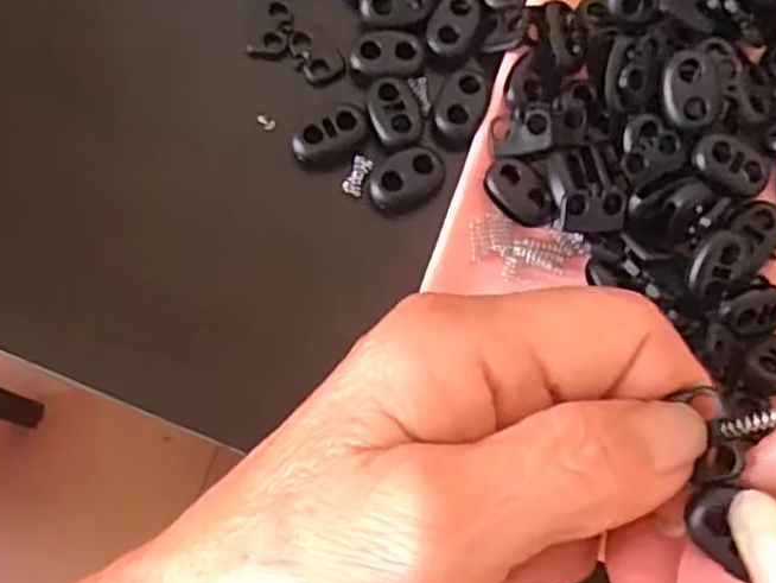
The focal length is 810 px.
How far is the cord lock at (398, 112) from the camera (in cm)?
22.6
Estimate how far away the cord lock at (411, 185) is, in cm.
22.3
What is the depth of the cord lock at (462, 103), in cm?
23.0
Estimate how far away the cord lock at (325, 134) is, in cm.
22.6
